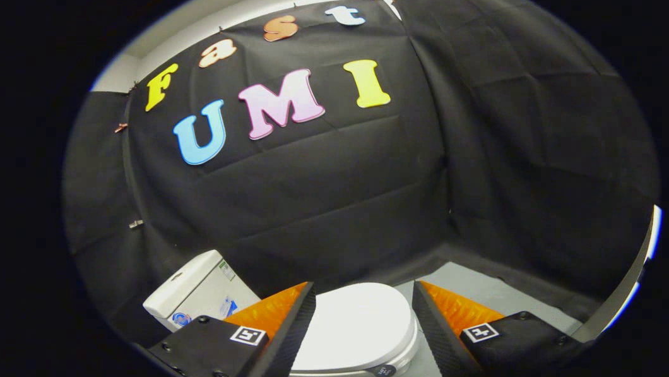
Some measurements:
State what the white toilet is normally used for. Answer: Relieving oneself and flushing away waste
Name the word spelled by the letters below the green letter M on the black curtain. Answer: The letter M is not green but pinkish-purple, and there is no word below it.
Roughly how far is the pale grey floor @ (491, 293) from the surface at (377, 194) in the actual scene? Answer: approximately 77.2cm
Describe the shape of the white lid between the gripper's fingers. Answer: It is a rounded oval.
